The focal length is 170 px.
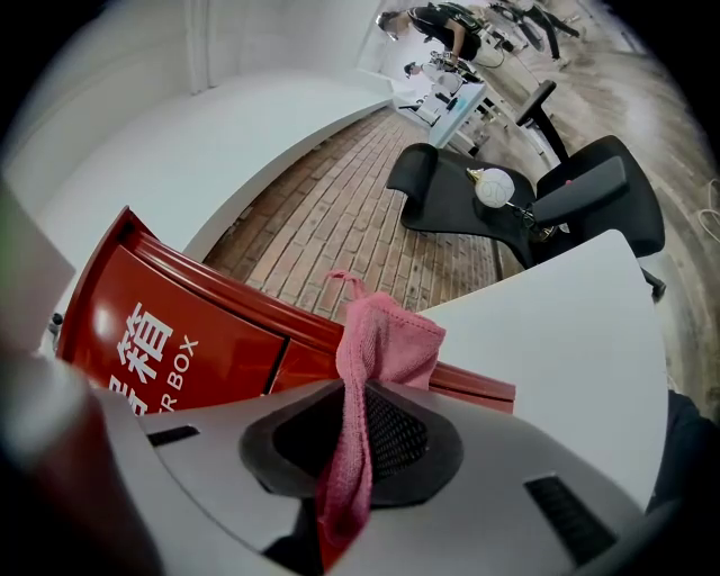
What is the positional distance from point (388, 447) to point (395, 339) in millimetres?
67

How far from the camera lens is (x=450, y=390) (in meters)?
0.14

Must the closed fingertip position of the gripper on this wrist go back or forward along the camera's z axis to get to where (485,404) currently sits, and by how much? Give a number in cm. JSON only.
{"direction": "forward", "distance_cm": 3.7}

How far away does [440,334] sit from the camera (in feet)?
0.37

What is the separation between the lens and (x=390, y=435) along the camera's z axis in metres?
0.07

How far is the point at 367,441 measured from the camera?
89 mm

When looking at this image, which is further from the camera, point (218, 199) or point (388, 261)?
point (388, 261)

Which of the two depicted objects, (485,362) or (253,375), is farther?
(485,362)

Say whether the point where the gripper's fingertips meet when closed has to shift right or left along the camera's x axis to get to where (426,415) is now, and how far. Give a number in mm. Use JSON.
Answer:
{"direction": "right", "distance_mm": 36}

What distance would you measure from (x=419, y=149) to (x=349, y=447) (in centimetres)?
98.6

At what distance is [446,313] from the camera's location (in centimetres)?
41.6

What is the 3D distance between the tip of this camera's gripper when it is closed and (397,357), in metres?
0.04

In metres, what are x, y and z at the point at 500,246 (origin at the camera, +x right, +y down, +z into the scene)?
(1.183, -0.416, 1.124)

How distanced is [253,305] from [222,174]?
63.8 centimetres

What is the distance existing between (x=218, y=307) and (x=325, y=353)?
81 millimetres

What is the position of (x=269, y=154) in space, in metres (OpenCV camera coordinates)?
(-0.329, -0.544, 0.493)

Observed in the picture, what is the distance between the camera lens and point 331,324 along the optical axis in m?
0.12

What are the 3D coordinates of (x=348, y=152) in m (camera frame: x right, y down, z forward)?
(-0.049, -0.893, 0.860)

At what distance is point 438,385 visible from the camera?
133mm

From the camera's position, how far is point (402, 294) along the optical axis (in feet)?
2.15

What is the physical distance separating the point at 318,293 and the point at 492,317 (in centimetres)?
47.5

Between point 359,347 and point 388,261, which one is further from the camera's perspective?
point 388,261

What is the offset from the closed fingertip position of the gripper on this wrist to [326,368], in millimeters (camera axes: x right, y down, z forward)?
(-13, -4, 5)

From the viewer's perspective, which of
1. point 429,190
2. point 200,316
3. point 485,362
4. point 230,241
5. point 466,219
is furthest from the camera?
point 429,190

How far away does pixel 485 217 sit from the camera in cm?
52.8

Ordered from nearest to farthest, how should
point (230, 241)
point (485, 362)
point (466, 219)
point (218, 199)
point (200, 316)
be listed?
point (200, 316) → point (485, 362) → point (218, 199) → point (230, 241) → point (466, 219)

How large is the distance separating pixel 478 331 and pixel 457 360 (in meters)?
0.08
